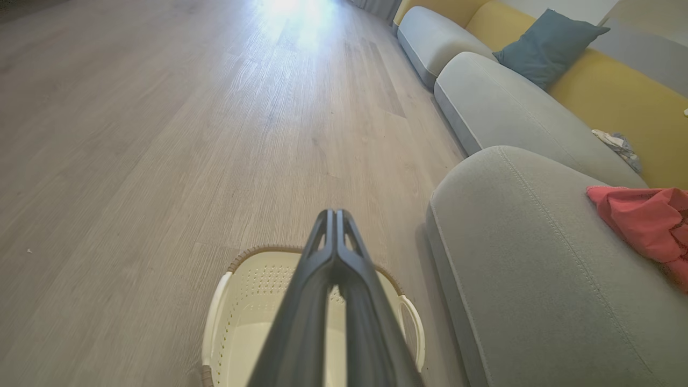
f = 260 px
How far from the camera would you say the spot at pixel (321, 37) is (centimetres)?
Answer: Roughly 174.9 centimetres
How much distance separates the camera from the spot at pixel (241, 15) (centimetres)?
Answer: Roughly 147.2 centimetres
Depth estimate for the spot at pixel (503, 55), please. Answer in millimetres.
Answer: Roughly 1689 millimetres
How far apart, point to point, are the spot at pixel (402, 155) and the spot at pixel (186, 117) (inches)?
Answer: Roughly 30.6 inches
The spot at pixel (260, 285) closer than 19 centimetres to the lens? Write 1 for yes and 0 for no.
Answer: 0
